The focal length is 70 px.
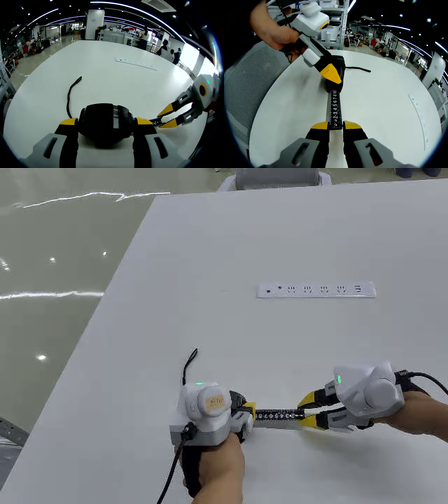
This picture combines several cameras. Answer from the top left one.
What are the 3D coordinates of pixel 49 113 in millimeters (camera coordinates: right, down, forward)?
(-146, 69, 131)

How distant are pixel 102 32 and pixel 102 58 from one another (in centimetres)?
252.5

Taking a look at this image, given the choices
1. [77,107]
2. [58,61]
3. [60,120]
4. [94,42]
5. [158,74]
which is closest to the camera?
[60,120]

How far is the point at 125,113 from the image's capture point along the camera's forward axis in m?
0.093

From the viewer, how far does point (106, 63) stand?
13.45 inches

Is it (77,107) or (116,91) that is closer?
(77,107)

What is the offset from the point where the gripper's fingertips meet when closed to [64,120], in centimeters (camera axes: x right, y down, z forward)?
(-6.9, -0.6, -3.1)

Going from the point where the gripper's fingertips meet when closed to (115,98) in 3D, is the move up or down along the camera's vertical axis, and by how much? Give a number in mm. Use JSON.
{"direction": "up", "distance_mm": 21}

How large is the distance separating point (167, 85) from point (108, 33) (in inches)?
57.29

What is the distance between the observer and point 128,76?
29.1 cm

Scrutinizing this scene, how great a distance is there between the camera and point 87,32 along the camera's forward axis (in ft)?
12.820

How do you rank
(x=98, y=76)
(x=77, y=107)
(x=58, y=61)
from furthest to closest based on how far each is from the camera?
(x=58, y=61) → (x=98, y=76) → (x=77, y=107)

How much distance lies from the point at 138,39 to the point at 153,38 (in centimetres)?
93.2

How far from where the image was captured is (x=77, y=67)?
0.940 ft

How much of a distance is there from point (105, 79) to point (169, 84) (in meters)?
0.358

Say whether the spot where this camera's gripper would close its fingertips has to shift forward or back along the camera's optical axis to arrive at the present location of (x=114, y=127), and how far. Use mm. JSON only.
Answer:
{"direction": "back", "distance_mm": 42}

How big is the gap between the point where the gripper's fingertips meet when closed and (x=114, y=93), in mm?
106

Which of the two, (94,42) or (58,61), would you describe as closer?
(58,61)

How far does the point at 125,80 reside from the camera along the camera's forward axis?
271 millimetres

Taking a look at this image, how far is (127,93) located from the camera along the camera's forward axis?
222 millimetres

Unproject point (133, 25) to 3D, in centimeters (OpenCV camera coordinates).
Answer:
(190.3, -461.2, 414.9)

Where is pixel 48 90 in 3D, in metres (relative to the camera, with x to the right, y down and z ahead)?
(-0.189, 0.017, 0.177)

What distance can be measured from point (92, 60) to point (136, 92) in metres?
0.259

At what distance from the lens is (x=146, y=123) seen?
0.278 feet

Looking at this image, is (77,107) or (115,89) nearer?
(77,107)

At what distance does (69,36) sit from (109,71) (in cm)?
616.6

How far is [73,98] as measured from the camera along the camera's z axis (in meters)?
0.179
